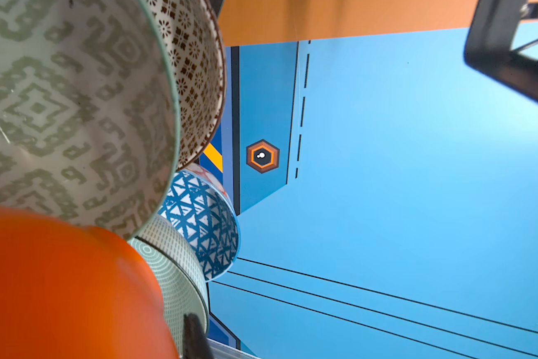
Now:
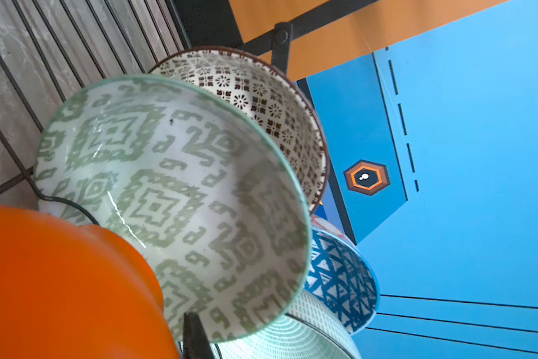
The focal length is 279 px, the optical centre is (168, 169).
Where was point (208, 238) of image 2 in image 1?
[90, 156]
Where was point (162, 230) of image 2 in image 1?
[42, 137]
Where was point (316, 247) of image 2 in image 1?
[201, 202]
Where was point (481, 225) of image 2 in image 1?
[330, 214]
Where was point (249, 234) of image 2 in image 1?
[132, 159]
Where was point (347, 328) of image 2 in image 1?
[207, 274]
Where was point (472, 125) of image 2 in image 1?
[348, 132]
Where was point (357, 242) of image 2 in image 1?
[240, 212]
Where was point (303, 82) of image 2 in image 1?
[235, 50]
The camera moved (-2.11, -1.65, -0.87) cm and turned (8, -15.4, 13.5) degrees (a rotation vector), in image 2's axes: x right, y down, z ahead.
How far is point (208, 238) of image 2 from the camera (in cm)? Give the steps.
Same point in image 1: (90, 156)
Lens distortion: small
With the camera's turn undone = (90, 156) rotated by (-8, 15.4, -13.5) degrees = (170, 204)
Parallax in x = 170 - 208 = -38 px
Pixels from centre = 170 - 168 = 2 px
Depth = (focal length · move right - pixels from centre · move ahead) / parallax = (279 · (-2.11) - 2 · (-0.87)) / (-38) = (-588.69 - (-1.74)) / (-38) = -586.95 / (-38) = 15.4 cm
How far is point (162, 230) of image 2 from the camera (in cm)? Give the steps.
Same point in image 1: (42, 137)
Lens distortion: small
With the camera's turn undone = (42, 137) rotated by (-8, 15.4, -13.5) degrees = (125, 196)
Parallax in x = 125 - 162 = -37 px
Pixels from centre = 125 - 168 = -43 px
Depth = (focal length · move right - pixels from centre · move ahead) / parallax = (279 · (-2.11) - (-43) · (-0.87)) / (-37) = (-588.69 - 37.41) / (-37) = -626.1 / (-37) = 16.9 cm
